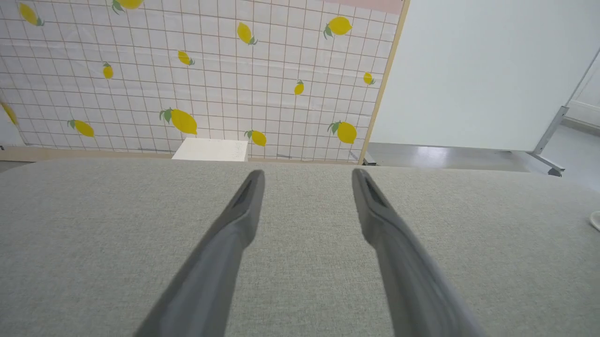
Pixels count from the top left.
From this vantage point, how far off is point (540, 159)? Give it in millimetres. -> 1208 mm.
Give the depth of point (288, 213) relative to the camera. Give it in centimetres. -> 26.4 cm.
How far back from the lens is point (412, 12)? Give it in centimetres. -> 84.2 cm.
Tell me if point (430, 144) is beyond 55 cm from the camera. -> Yes.
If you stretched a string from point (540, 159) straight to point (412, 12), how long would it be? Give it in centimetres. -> 113.1 cm.
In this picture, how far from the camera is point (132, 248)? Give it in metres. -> 0.205 m.
